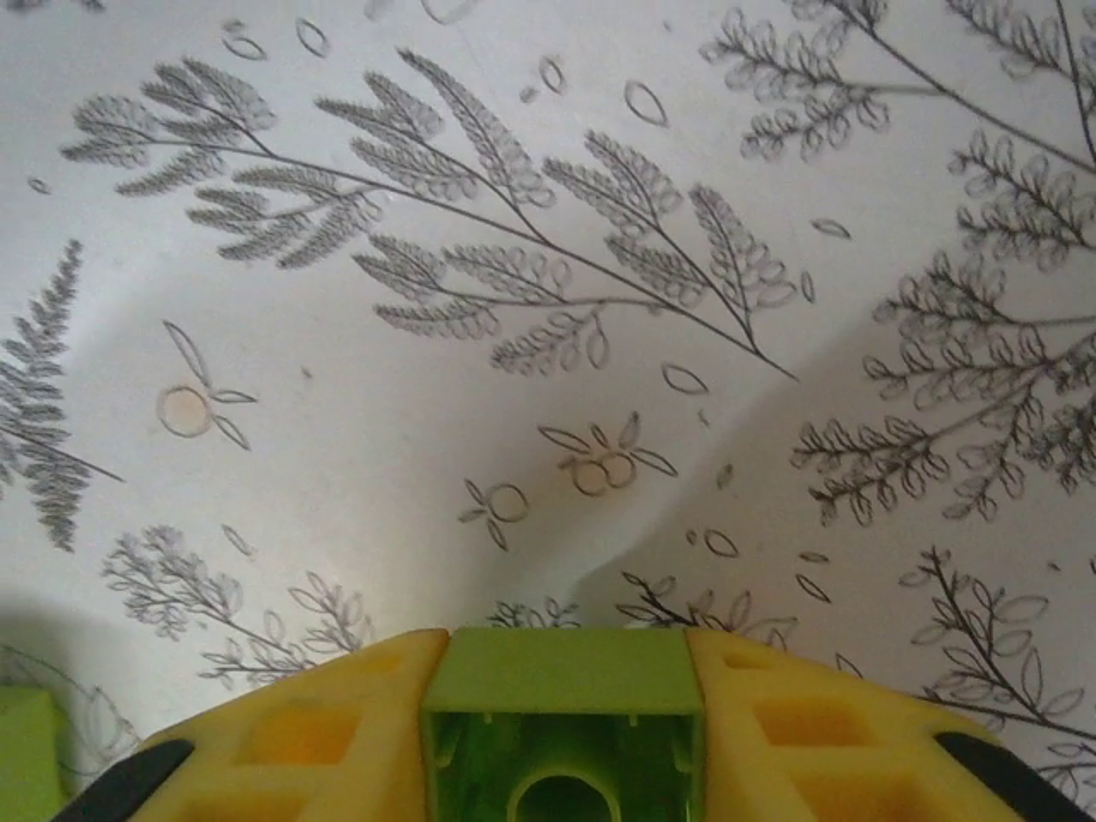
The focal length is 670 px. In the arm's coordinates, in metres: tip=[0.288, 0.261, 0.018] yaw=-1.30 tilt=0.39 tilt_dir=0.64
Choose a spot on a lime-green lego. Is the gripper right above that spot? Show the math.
Lime-green lego: at (562, 672)
Spot straight below the gripper: (561, 665)
Error right in the image ≈ 0.001 m
Error up in the image ≈ 0.005 m
Image right, in the arm's axes = (cos(yaw), sin(yaw)) = (cos(-1.30), sin(-1.30)) = (0.267, -0.964)
Image up, in the arm's axes = (-sin(yaw), cos(yaw)) = (0.964, 0.267)
Move = error right × image right + error up × image up = 0.001 × (0.267, -0.964) + 0.005 × (0.964, 0.267) = (0.005, 0.000) m
Goal = tip + move = (0.288, 0.261) + (0.005, 0.000) = (0.293, 0.261) m
Distance to move = √(0.005² + 0.000²) = 0.005 m
Lined up (within 0.02 m)? 0.005 < 0.02, so yes
